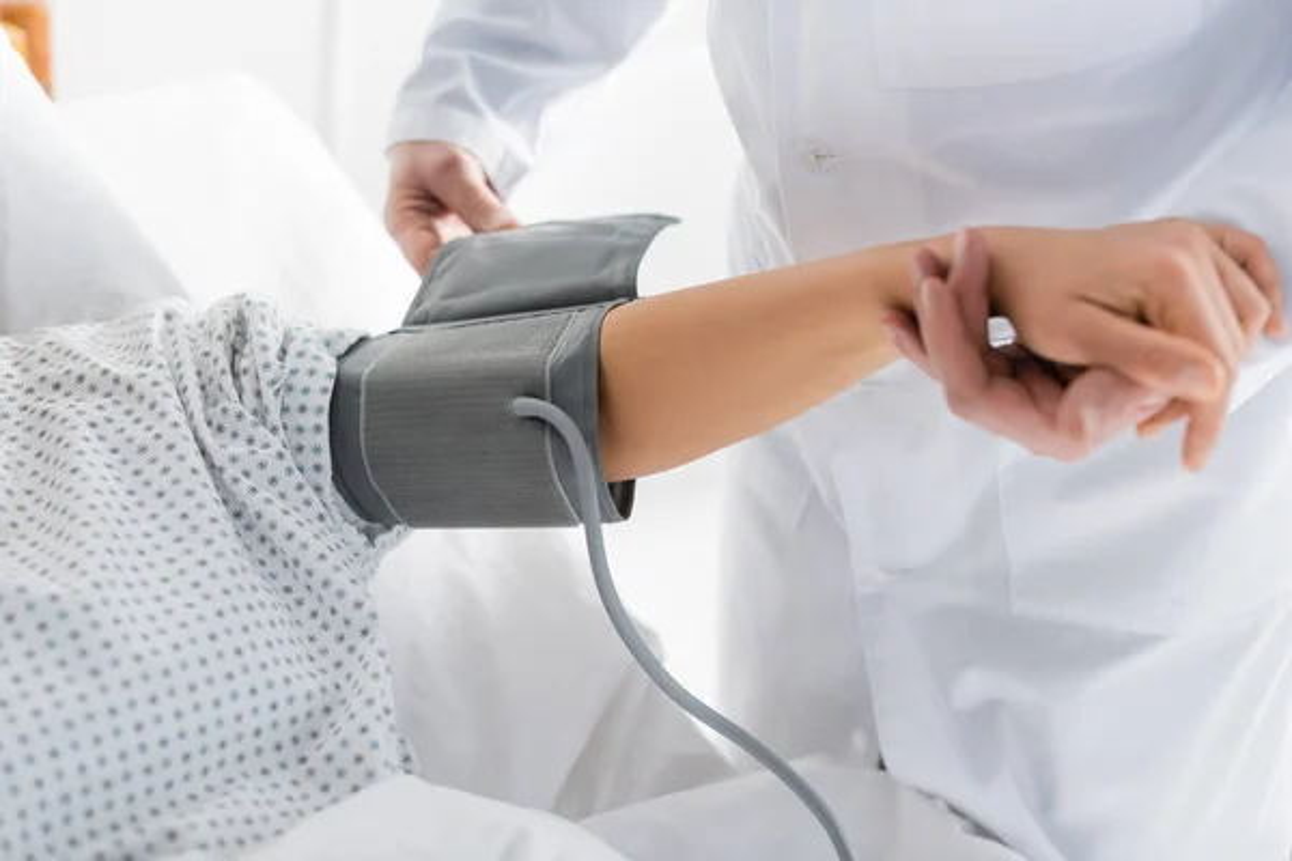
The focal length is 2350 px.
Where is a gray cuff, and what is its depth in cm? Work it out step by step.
Pixel: (479, 371)
Endpoints: (375, 521), (621, 216)
Apparent size = sqrt((621 - 375)^2 + (521 - 216)^2) = 392 px
Real size: about 19.0 cm
Depth = focal length * real size / apparent size = 2350 * 19.0 / 392 = 113.9 cm
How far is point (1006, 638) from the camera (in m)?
1.231
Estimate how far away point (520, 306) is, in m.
1.187
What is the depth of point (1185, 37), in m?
1.137
